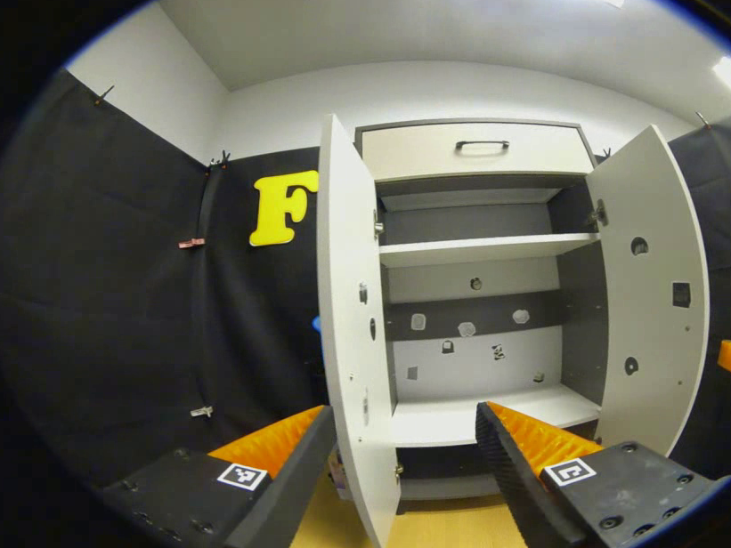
Q1. Which one's nearer, the seemingly black drawer handle at (x=483, y=142) or the spot at (x=264, y=382)?
[a] the seemingly black drawer handle at (x=483, y=142) [b] the spot at (x=264, y=382)
A1. [a]

Q2. Which sits closer to the camera, the spot at (x=371, y=294) or the spot at (x=251, y=288), in this frame?
[a] the spot at (x=371, y=294) [b] the spot at (x=251, y=288)
A2. [a]

Q3. The spot at (x=576, y=307) further away than the spot at (x=524, y=318)?
[a] Yes [b] No
A3. [b]

Q4. For this image, determine the depth of the spot at (x=509, y=356).
[a] 36.5 centimeters [b] 18.1 centimeters [c] 73.5 centimeters [d] 148.0 centimeters
A4. [c]

Q5. Can you estimate how far the spot at (x=371, y=294) is from the spot at (x=241, y=189)?
[a] 198.4 centimeters [b] 93.4 centimeters [c] 44.0 centimeters [d] 20.7 centimeters
A5. [b]

